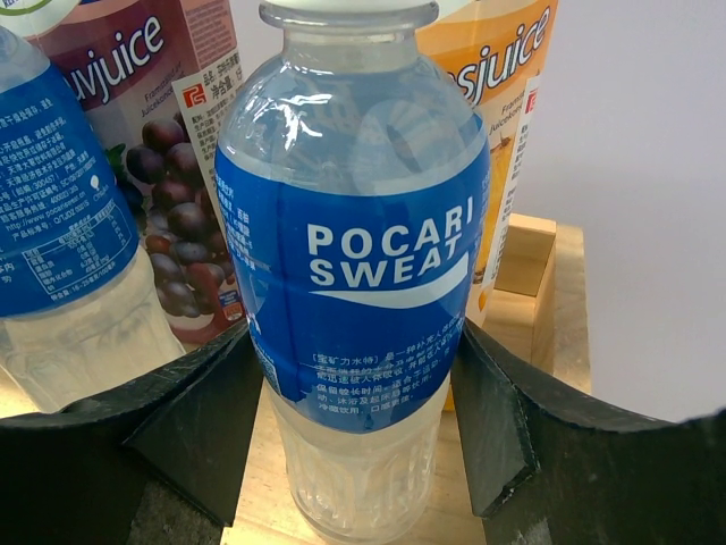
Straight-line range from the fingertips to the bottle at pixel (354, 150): 8 centimeters.
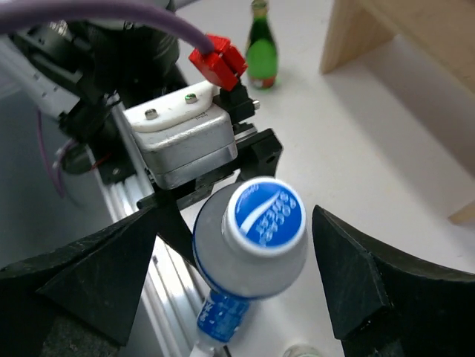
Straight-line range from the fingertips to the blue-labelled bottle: 5 centimeters.
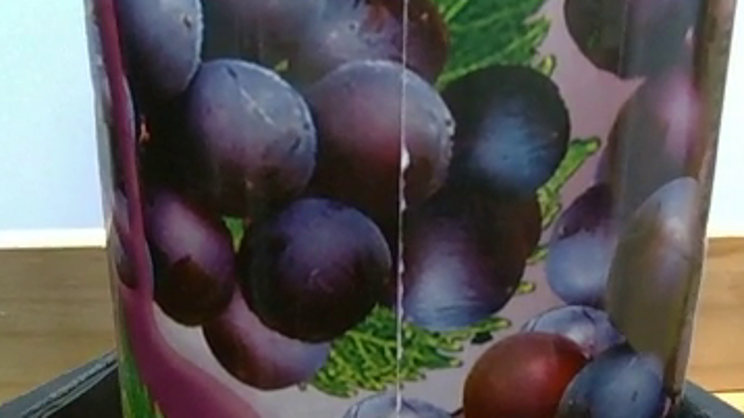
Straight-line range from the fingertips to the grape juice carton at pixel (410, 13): 9 centimeters.
